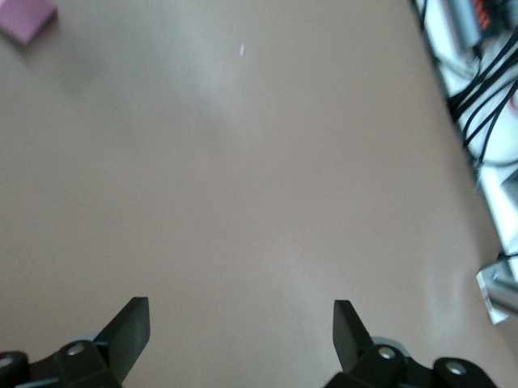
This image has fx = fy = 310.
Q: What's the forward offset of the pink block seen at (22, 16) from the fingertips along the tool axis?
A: 221 millimeters or so.
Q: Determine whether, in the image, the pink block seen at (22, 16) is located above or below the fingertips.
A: In the image, the pink block seen at (22, 16) is above the fingertips.
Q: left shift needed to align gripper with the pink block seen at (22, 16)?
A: Yes
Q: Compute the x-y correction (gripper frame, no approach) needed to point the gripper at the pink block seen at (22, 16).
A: Go 268 millimeters left and 254 millimeters up.
